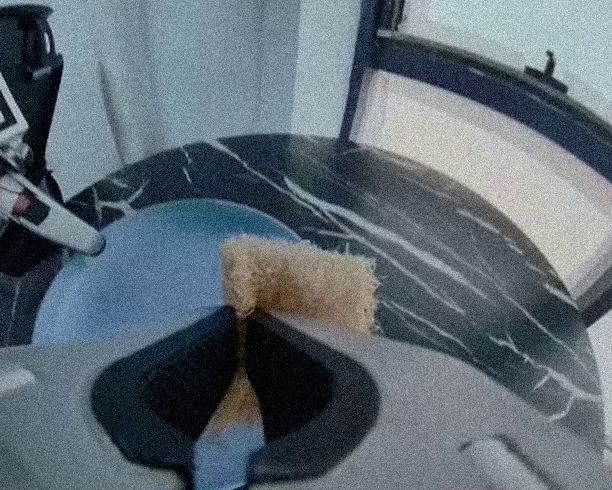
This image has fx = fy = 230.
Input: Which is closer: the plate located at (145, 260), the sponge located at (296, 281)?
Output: the sponge
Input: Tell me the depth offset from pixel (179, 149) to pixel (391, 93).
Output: about 0.22m
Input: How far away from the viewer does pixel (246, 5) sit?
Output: about 0.31m
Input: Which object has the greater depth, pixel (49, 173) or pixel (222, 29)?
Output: pixel (49, 173)
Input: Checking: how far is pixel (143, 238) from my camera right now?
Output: about 0.21m
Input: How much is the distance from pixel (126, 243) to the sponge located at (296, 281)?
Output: about 0.20m
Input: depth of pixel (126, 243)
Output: about 0.20m
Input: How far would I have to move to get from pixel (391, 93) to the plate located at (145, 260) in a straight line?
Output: about 0.73m
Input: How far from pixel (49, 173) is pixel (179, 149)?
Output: about 0.65m
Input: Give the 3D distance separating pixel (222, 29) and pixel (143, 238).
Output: about 0.55m
